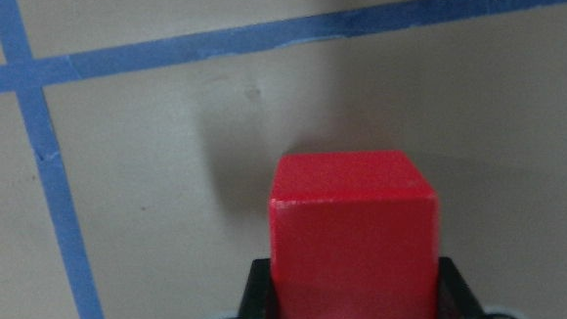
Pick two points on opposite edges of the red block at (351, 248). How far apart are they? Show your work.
True span ≈ 5.1 cm
Edges: (272, 251), (437, 245)
Apparent span = √((437 - 272)² + (251 - 245)²) = 165 px
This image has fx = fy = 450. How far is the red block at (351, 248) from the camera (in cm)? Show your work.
Depth = focal length · true span / apparent span = 450 · 5.1 / 165 = 13.9 cm
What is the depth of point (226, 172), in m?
0.191
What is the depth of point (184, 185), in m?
0.192
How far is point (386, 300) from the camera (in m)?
0.142
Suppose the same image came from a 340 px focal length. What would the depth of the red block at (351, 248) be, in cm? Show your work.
Depth = focal length · true span / apparent span = 340 · 5.1 / 165 = 10.5 cm
